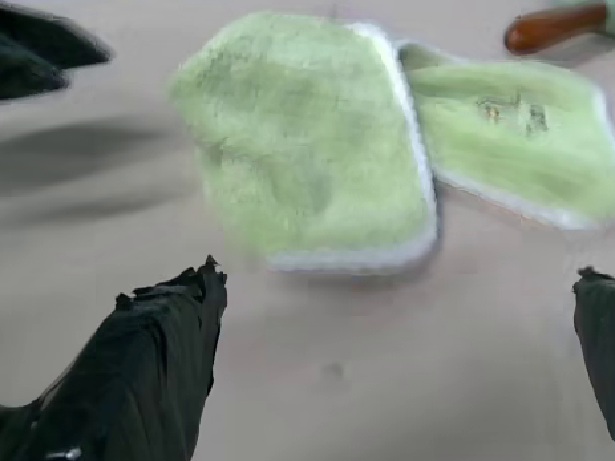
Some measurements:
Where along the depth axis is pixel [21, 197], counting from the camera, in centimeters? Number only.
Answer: 28.1
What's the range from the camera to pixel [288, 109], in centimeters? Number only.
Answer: 25.3
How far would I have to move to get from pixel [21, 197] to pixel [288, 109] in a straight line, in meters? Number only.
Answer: 0.147
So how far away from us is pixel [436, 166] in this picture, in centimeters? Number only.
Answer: 28.2
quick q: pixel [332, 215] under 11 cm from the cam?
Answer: nope
